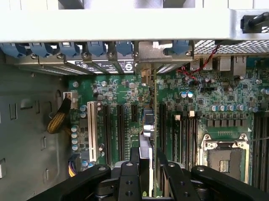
### Distance of the surface at (126, 40) relative to the thin green-and-black gpu card at pixel (146, 133)?
A) 8 centimetres
B) 36 centimetres
C) 17 centimetres
A) 8 centimetres

### Distance of the surface at (43, 127) relative to the surface at (176, 124)?
A) 32 centimetres
B) 105 centimetres
C) 58 centimetres
D) 18 centimetres
D) 18 centimetres

### Distance of the surface at (94, 185) relative to the surface at (209, 144)?
A) 20 centimetres
B) 8 centimetres
C) 13 centimetres
A) 20 centimetres

### Distance of the surface at (131, 52) relative to the surface at (124, 83)?
A) 7 centimetres
B) 22 centimetres
C) 40 centimetres
D) 12 centimetres
D) 12 centimetres

### The surface at (124, 83): how much farther than the thin green-and-black gpu card at pixel (146, 133)?
A) 2 centimetres
B) 5 centimetres
C) 1 centimetre
D) 10 centimetres
D) 10 centimetres

### How far off is the surface at (94, 185) from whoever took this picture?
A) 5 centimetres
B) 9 centimetres
C) 2 centimetres
D) 18 centimetres
B) 9 centimetres

### When you look at this photo, can you tell me which of the two, the surface at (131, 52) or the surface at (209, 144), is positioned farther away from the camera that took it?
A) the surface at (131, 52)
B) the surface at (209, 144)
B) the surface at (209, 144)

